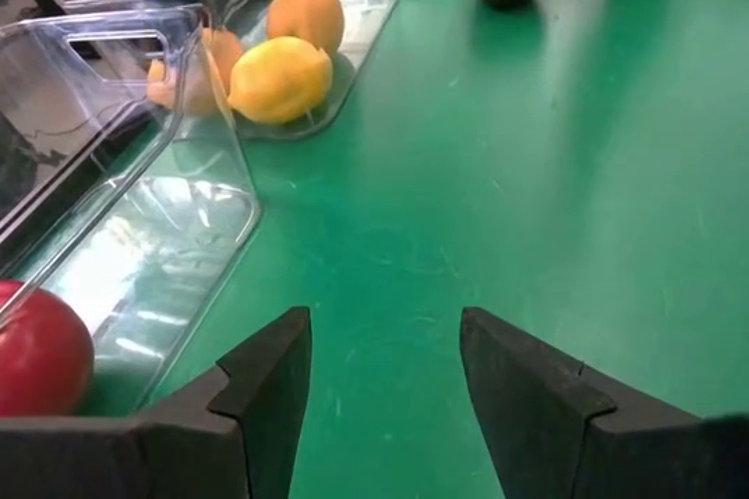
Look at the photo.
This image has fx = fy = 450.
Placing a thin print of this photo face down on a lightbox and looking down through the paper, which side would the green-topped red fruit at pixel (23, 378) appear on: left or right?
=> Right.
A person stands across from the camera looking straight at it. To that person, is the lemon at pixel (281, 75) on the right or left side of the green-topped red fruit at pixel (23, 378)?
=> Left.
